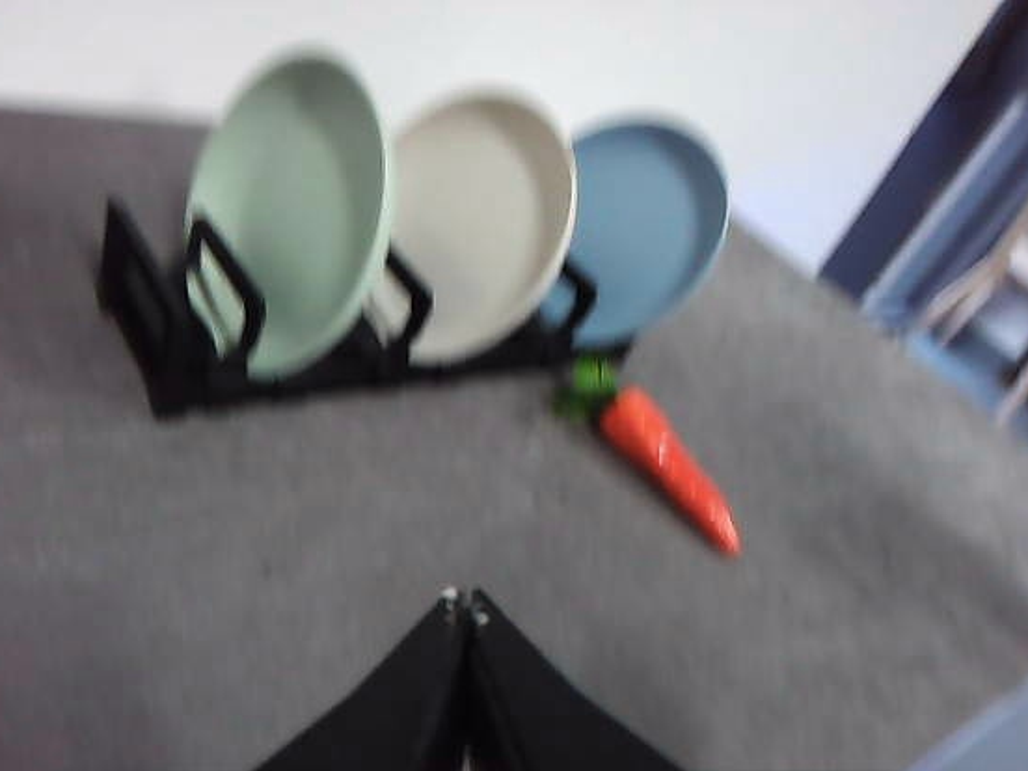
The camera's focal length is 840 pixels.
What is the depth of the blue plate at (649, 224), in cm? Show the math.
Real span ≈ 17.2 cm
Edge pixels: (649, 120), (649, 324)
Span in pixels = 324 − 120 = 204 px
Distance from the camera = focal length × real span / span in pixels = 840 × 17.2 / 204 = 70.8 cm
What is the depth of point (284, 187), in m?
0.552
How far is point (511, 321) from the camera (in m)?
0.540
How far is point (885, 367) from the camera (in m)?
0.911
